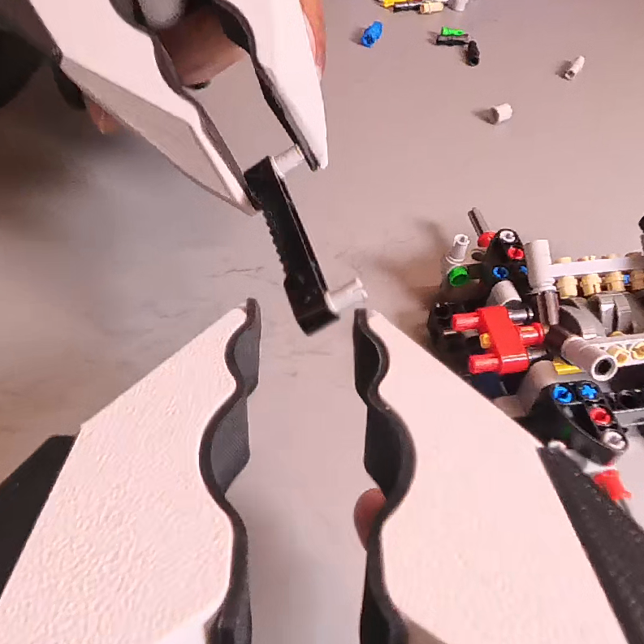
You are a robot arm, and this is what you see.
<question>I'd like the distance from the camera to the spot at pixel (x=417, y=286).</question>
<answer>Approximately 9.6 inches.</answer>
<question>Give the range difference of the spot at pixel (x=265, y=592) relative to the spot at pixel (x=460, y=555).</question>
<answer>Approximately 3.6 inches.</answer>
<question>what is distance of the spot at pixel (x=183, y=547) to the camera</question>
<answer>Approximately 3.0 inches.</answer>
